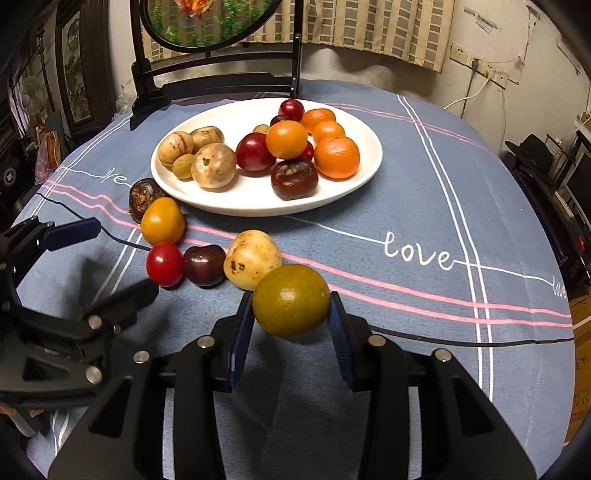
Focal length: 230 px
Operator: What's the actual width across the greenish-yellow fruit? No need to be exact. Answer in a sentence.
Robot: The width across the greenish-yellow fruit works out to 4 cm.
Operator: What's the distance to the blue tablecloth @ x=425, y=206 from the camera position? No need to be exact. Answer in a sentence.
Robot: Looking through the camera, the blue tablecloth is about 20 cm away.
